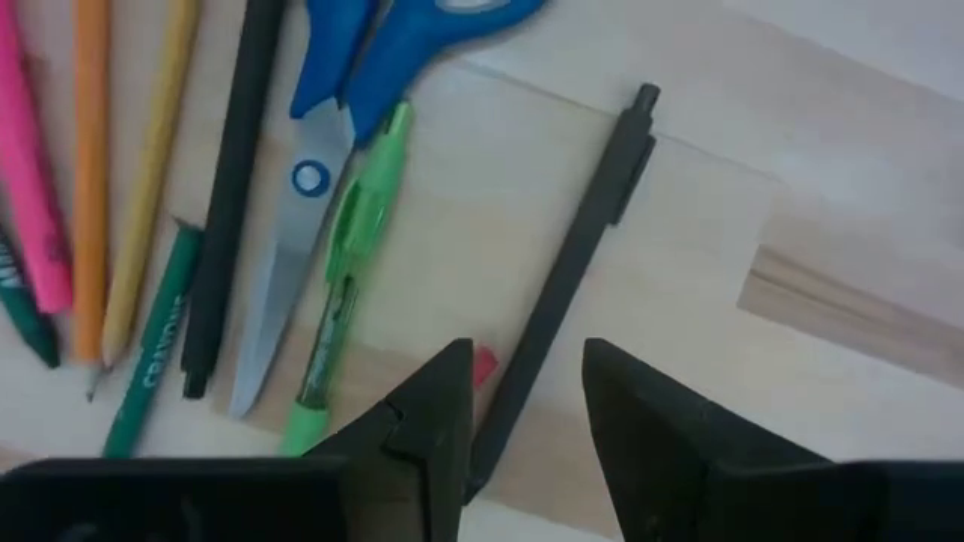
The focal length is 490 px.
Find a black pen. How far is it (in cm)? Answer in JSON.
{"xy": [565, 279], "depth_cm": 15.5}
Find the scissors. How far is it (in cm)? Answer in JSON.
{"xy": [354, 91], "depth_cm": 14.2}
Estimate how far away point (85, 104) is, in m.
0.143
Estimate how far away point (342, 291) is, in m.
0.152
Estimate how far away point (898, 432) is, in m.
0.170
